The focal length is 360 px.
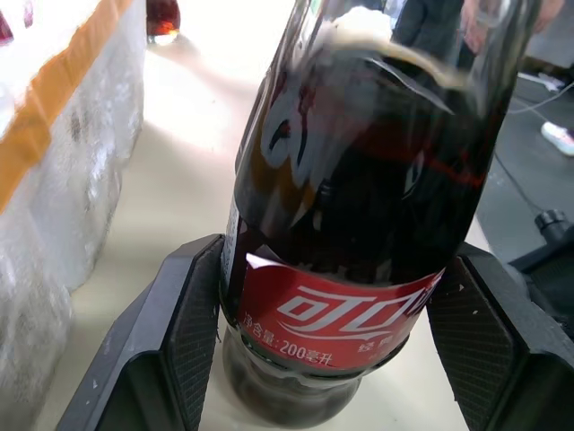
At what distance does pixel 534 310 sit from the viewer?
6.4cm

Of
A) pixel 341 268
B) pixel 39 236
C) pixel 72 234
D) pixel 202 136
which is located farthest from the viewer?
pixel 202 136

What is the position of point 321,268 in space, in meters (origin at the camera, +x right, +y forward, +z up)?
(0.006, 0.063, -0.009)

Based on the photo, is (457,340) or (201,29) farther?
(201,29)

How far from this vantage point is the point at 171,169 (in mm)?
211

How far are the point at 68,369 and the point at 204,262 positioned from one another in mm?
92

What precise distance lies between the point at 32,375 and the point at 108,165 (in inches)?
3.57

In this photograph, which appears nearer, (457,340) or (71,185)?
(457,340)

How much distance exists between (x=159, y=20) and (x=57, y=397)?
0.287m

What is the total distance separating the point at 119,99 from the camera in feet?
0.548

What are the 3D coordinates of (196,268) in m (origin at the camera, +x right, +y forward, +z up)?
(-0.020, 0.078, -0.011)

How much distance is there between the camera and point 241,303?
7.6 centimetres

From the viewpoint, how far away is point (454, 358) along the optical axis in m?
0.078

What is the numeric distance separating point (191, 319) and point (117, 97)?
5.34 inches

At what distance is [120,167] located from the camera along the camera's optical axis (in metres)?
0.188

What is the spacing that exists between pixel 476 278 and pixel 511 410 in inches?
0.95

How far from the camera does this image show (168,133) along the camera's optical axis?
0.762ft

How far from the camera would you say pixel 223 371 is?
0.428ft

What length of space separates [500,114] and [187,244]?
0.073 m

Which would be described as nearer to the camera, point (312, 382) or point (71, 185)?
point (312, 382)

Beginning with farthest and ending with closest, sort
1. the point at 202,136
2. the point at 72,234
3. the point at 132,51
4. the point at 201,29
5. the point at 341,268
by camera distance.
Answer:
the point at 201,29, the point at 202,136, the point at 132,51, the point at 72,234, the point at 341,268

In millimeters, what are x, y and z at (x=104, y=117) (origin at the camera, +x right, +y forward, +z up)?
(-78, 149, 43)

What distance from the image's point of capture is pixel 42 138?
95 mm
